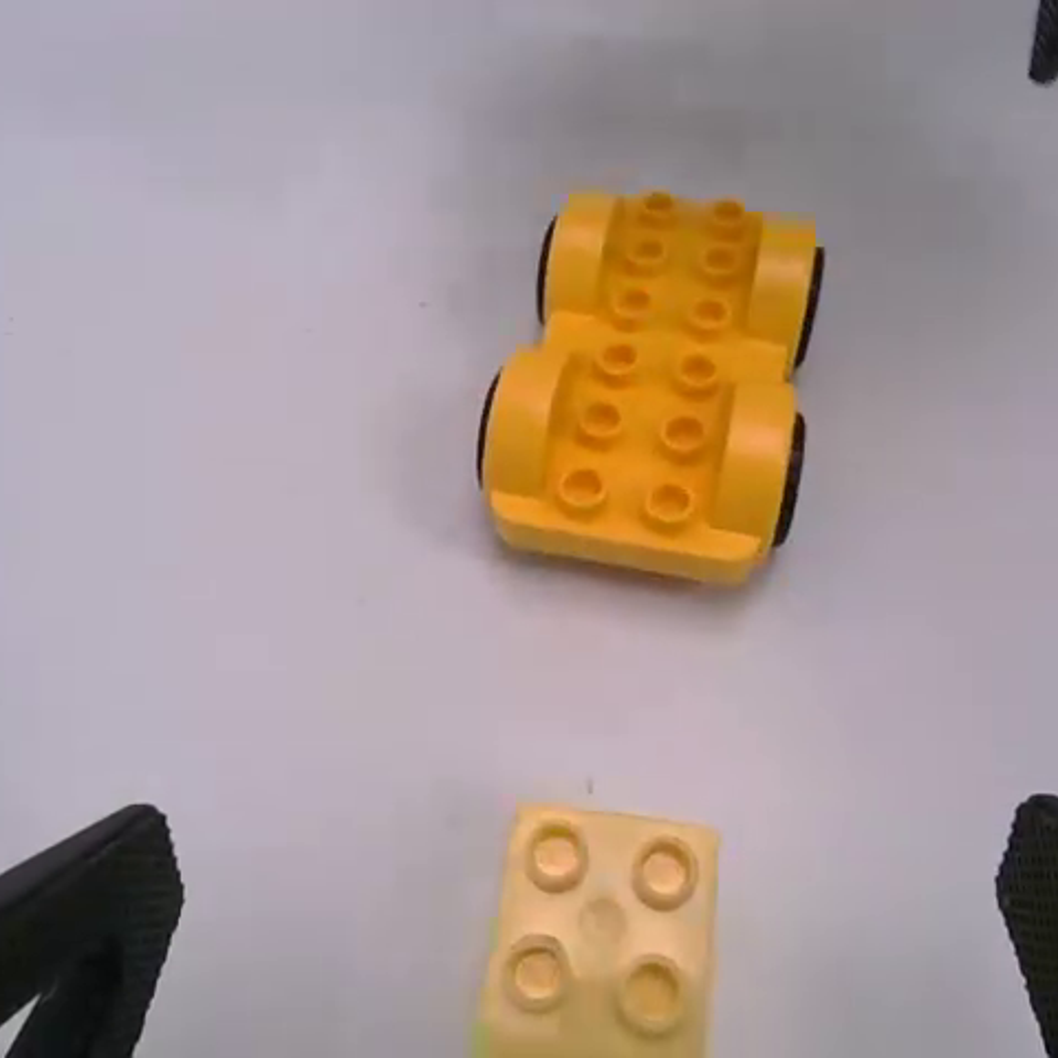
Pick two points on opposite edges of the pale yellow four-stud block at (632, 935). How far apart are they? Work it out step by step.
Actual size ≈ 3.1 cm
Endpoints: (495, 929), (713, 939)
Apparent size = sqrt((713 - 495)^2 + (939 - 929)^2) = 218 px
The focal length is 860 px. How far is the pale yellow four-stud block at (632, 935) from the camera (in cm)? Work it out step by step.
Distance from the camera = focal length * actual size / apparent size = 860 * 3.1 / 218 = 12.2 cm
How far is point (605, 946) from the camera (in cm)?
12.2
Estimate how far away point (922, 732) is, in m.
0.159
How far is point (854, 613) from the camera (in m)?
0.171
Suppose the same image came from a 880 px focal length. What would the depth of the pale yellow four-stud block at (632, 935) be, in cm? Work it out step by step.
Distance from the camera = focal length * actual size / apparent size = 880 * 3.1 / 218 = 12.5 cm
